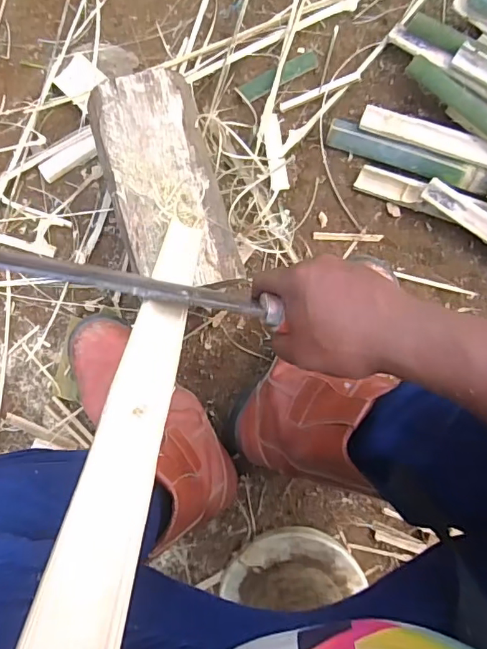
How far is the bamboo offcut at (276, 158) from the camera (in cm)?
66.4
